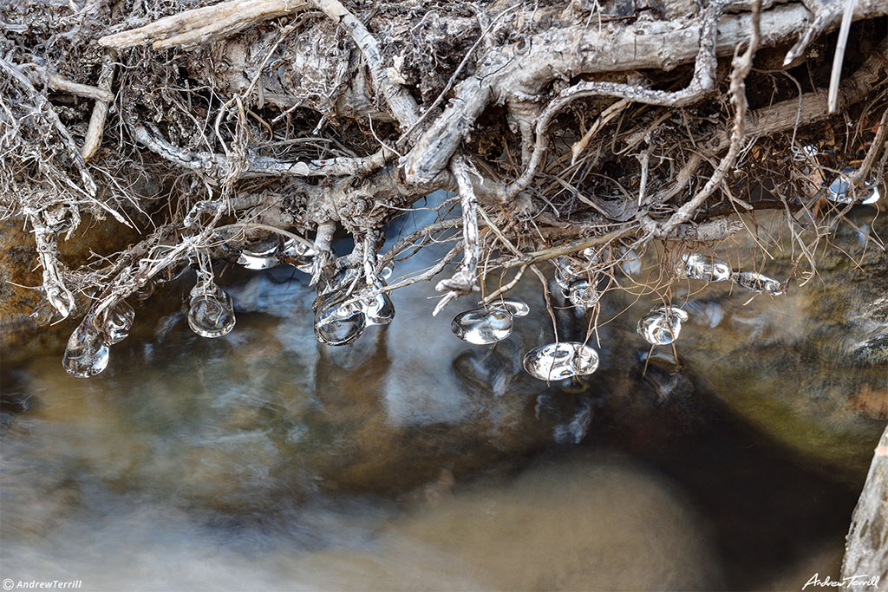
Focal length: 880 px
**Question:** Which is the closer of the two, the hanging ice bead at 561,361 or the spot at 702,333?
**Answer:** The hanging ice bead at 561,361

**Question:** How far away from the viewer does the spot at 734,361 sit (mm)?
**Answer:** Approximately 675 mm

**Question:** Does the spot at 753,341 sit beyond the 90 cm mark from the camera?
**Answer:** No

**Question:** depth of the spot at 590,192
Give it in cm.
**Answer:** Approximately 56.6 cm

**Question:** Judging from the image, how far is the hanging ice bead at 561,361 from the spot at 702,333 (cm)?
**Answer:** Approximately 16.6 cm

